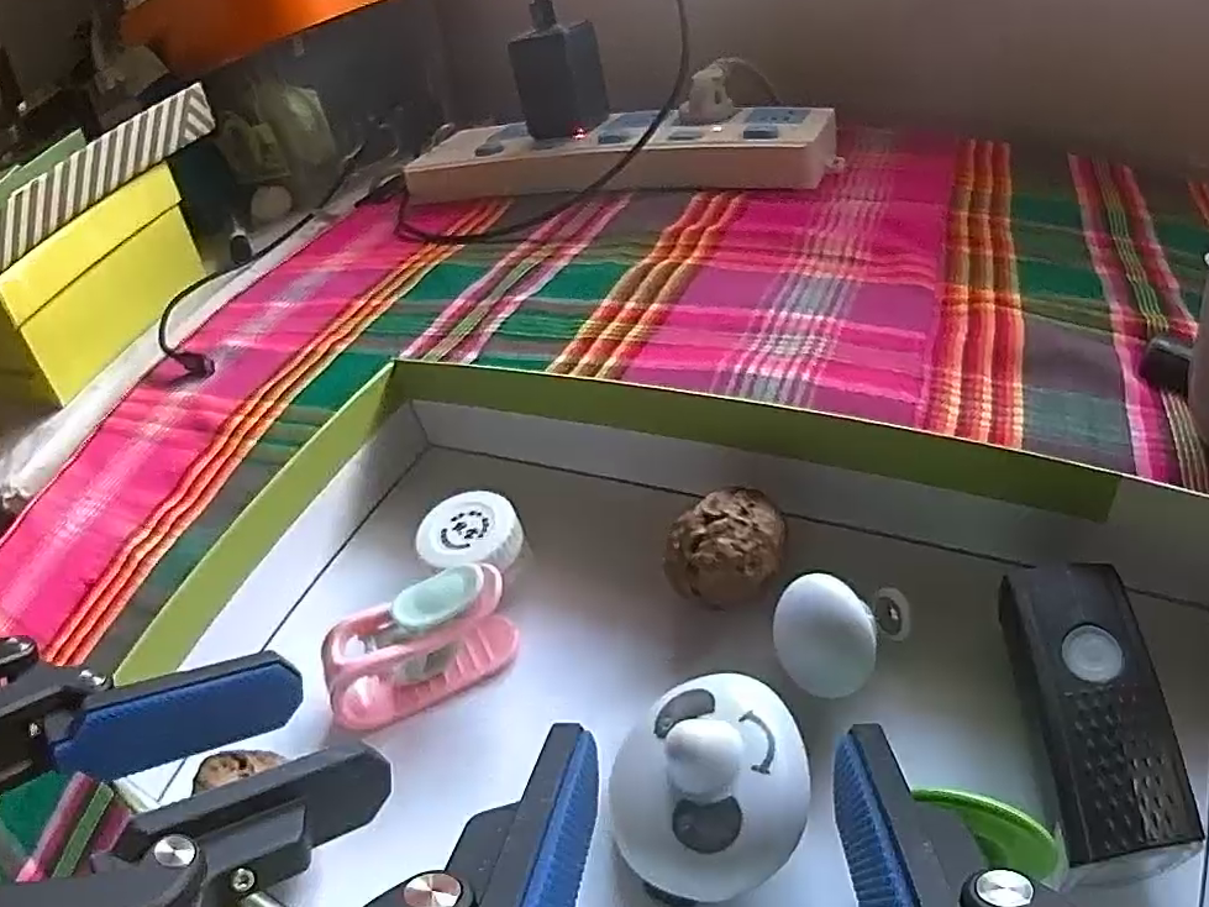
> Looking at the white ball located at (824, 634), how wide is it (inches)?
I'd estimate 1.0in.
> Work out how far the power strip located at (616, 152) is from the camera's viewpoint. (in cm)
It's 36.1cm away.
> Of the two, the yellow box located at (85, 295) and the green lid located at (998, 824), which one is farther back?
The yellow box.
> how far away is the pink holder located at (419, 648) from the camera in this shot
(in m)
Estimated at 0.159m.
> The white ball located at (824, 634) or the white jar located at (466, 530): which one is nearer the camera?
The white ball is nearer the lens.
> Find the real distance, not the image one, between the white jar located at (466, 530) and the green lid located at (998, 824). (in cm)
13.7cm
